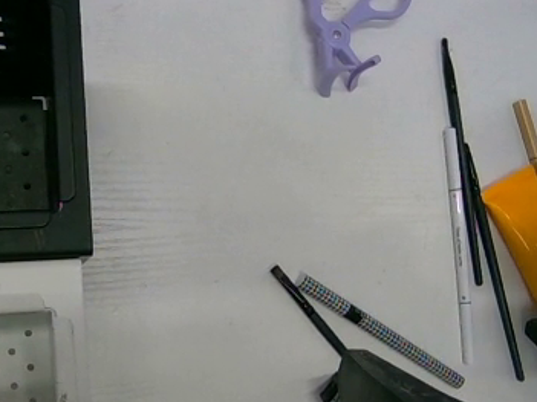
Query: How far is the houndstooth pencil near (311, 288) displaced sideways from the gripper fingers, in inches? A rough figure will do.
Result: 3 inches to the right.
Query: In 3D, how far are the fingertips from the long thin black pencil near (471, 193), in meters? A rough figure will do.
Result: 0.31 meters.
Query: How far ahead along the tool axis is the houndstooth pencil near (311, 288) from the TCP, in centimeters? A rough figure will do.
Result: 14 centimeters.
